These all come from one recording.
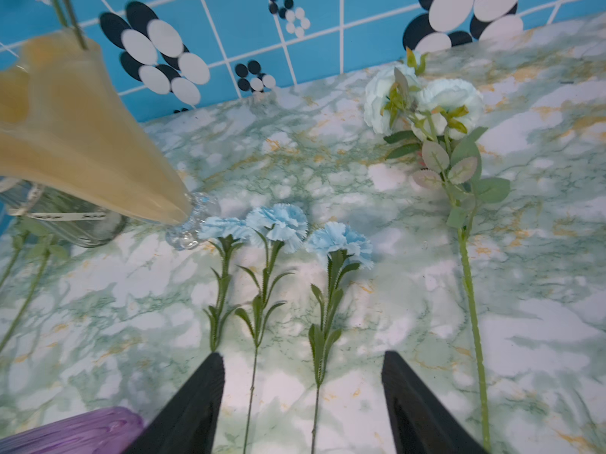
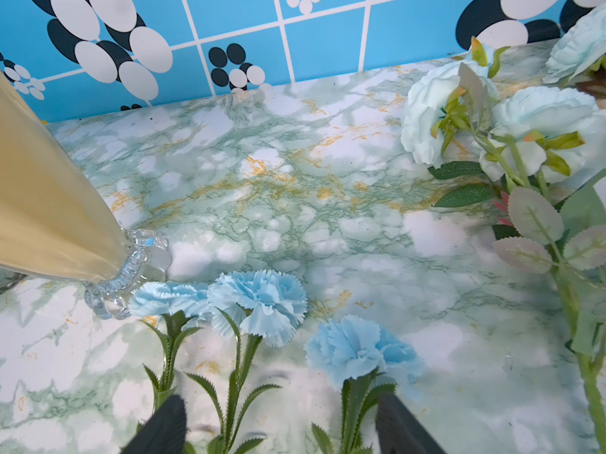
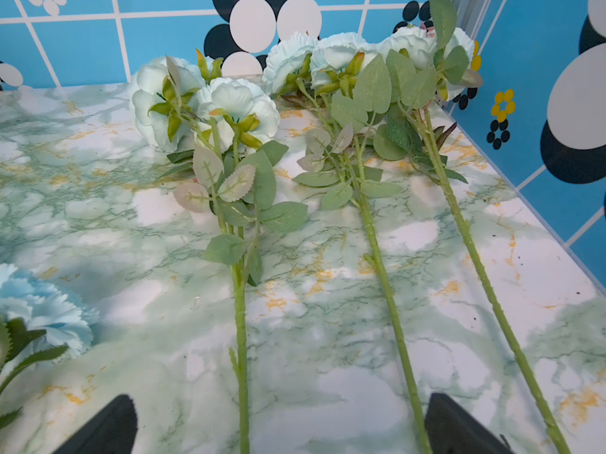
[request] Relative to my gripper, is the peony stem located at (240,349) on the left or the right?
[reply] left
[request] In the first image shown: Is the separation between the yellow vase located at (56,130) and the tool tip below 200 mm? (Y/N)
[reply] N
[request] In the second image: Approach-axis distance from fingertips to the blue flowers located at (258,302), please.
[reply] 101 mm
